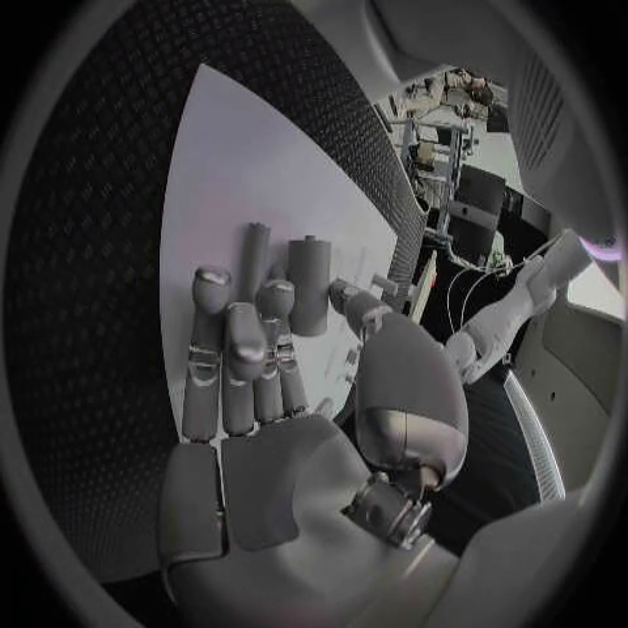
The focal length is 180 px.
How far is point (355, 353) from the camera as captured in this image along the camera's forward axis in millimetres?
296

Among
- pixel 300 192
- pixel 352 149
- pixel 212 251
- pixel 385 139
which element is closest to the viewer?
pixel 212 251

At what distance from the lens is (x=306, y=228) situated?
0.483ft

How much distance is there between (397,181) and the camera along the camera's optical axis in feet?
0.866

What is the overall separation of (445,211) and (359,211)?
3.700 feet

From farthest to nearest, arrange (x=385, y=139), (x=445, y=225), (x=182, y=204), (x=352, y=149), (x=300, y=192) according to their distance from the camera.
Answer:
(x=445, y=225) > (x=385, y=139) > (x=352, y=149) > (x=300, y=192) > (x=182, y=204)

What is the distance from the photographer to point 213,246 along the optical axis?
0.318 feet

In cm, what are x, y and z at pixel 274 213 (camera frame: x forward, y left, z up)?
(12.0, 2.6, 5.8)

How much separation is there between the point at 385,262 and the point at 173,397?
0.355 m

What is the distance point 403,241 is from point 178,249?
17.91 inches

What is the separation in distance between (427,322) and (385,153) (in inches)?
102.28

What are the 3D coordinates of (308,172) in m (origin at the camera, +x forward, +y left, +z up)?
(0.127, 0.001, 0.093)

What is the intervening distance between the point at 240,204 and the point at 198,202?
2.7 cm

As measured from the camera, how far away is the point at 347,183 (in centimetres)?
16.5

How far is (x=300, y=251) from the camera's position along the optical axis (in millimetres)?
123

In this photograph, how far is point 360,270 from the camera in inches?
9.41

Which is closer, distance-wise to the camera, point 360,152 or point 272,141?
point 272,141

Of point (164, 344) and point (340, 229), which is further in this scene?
point (340, 229)

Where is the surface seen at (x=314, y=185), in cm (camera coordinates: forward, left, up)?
(13.6, -0.5, 8.8)

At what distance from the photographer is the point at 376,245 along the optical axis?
0.849 feet

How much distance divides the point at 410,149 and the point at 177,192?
1403mm

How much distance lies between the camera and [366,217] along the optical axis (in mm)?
214

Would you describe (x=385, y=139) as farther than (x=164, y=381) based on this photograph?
Yes
